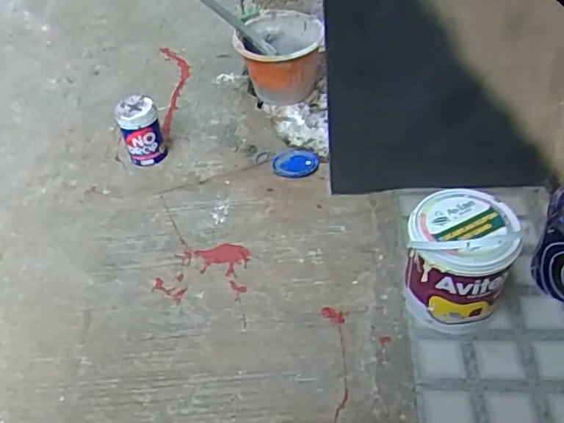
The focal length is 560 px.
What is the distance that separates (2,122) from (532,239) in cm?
151.1

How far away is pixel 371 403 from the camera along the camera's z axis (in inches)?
38.23

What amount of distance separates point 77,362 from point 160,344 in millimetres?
163

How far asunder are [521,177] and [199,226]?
0.752m

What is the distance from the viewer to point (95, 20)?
2236mm

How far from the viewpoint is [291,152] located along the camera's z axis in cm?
153.6

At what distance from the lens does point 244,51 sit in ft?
5.938

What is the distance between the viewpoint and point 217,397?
101.3 centimetres

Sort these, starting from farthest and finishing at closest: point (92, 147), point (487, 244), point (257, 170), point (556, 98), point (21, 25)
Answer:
point (21, 25) → point (92, 147) → point (257, 170) → point (556, 98) → point (487, 244)

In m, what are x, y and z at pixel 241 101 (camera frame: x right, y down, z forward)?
(-0.127, -0.341, 1.752)

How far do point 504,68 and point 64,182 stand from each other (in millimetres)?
1137

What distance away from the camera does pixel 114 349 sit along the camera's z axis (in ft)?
3.664

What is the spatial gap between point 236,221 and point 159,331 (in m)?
0.326

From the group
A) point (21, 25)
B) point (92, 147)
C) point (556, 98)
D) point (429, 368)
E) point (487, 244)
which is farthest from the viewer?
point (21, 25)

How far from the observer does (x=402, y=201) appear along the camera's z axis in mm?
1306

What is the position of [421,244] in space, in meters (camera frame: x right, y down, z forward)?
(0.233, 0.056, 0.942)

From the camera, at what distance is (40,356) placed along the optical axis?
3.654ft

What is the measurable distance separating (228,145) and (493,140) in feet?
2.364

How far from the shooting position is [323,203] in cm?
135.4

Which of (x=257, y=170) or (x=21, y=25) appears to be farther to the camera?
(x=21, y=25)

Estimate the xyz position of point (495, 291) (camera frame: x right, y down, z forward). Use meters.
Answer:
(0.366, 0.137, 0.967)

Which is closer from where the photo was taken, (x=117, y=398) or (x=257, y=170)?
(x=117, y=398)

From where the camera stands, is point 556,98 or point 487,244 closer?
point 487,244
